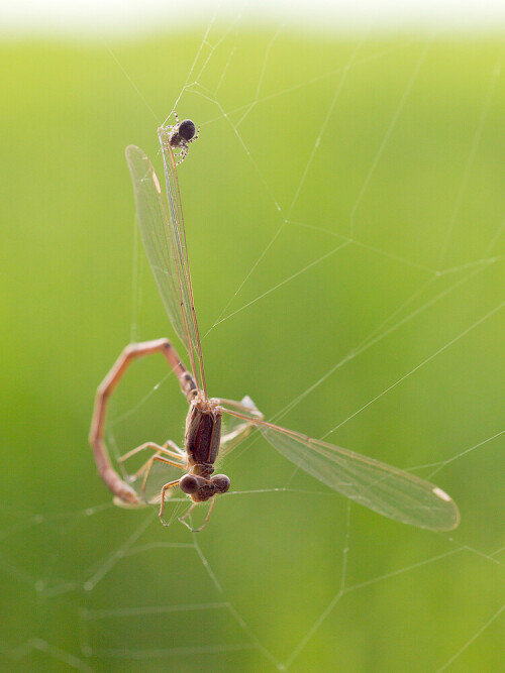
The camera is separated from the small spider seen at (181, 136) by seven centimetres.
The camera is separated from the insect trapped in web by eight centimetres.
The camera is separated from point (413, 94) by eleven centimetres.
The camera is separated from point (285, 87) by eleven centimetres.
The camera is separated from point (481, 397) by ten centimetres.
